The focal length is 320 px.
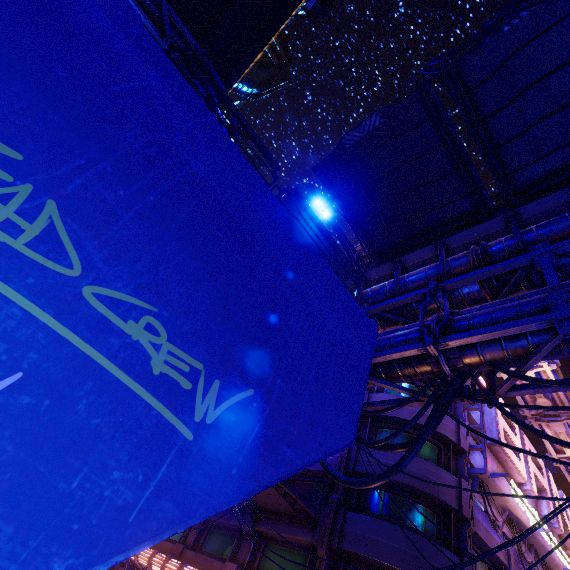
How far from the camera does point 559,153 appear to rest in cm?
850

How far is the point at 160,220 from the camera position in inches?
156

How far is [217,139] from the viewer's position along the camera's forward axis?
5303 millimetres

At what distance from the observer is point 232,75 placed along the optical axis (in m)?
62.7

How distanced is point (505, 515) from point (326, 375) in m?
16.9

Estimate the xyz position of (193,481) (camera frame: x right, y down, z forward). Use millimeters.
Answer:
(-925, 1984, 3160)

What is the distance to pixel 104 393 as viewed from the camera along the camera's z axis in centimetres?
288

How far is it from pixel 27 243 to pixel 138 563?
24.3 meters

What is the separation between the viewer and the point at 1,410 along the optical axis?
237 cm

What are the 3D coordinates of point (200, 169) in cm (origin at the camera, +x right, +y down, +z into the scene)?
(-126, -170, 478)

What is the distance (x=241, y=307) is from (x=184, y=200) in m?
1.64

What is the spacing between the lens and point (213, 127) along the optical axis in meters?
5.34

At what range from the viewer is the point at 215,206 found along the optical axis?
15.5 feet

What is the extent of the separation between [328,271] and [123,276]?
3.94m

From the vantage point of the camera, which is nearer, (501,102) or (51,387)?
(51,387)

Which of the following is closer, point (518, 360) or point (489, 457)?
point (518, 360)

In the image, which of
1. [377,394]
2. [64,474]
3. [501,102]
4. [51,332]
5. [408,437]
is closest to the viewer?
[64,474]

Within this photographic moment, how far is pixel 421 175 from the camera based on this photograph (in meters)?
10.1

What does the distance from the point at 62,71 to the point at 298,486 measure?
18.9 m

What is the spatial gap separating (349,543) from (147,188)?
581 inches

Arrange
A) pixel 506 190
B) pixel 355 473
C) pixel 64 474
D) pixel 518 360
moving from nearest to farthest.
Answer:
pixel 64 474 → pixel 518 360 → pixel 506 190 → pixel 355 473

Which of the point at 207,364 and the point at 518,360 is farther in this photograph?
the point at 518,360

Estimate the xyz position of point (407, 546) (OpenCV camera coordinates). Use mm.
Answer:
(4624, 9911, 11854)
